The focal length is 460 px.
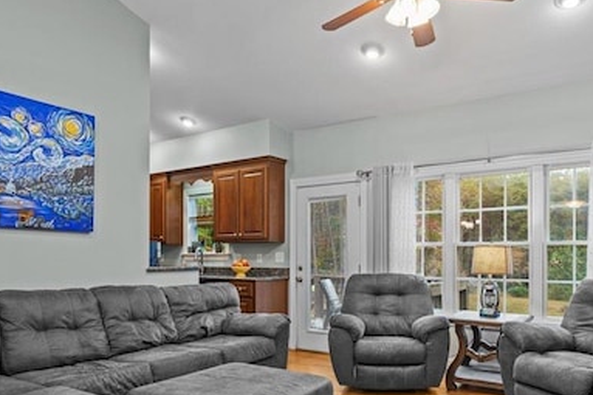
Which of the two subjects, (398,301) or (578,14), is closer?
(578,14)

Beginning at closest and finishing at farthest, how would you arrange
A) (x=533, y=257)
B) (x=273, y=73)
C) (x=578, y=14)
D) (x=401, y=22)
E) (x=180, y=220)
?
1. (x=401, y=22)
2. (x=578, y=14)
3. (x=533, y=257)
4. (x=273, y=73)
5. (x=180, y=220)

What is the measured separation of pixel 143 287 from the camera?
367 cm

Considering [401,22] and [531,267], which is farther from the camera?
[531,267]

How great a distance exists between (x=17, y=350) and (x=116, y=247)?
1268 mm

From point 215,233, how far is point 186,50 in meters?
2.28

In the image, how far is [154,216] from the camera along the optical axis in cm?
672

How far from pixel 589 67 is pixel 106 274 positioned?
14.3 ft

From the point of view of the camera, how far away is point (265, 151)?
5557 millimetres

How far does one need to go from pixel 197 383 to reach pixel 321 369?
228 cm

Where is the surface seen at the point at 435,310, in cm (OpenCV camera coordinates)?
(140, 113, 435)

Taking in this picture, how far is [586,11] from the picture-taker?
129 inches

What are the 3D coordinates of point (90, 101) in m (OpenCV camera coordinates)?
(-1.61, -0.73, 3.89)

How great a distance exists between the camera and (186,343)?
11.7 feet

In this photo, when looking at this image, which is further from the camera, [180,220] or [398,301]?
[180,220]

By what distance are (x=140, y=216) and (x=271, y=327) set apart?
1.53 m

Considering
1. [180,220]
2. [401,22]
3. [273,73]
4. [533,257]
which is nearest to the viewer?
[401,22]

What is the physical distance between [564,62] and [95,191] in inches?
157

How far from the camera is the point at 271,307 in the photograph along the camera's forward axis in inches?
212

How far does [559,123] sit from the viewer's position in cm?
399

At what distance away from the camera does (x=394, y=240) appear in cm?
471

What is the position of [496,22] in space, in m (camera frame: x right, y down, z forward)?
(1.55, -1.33, 3.56)

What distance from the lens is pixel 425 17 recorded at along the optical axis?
2.71 metres
